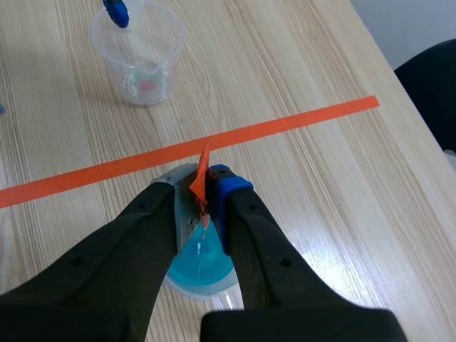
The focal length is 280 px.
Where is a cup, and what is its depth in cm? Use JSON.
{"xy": [140, 53], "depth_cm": 37.8}
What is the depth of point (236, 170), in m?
0.354
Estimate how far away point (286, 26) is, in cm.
45.3
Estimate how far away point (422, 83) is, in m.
0.489
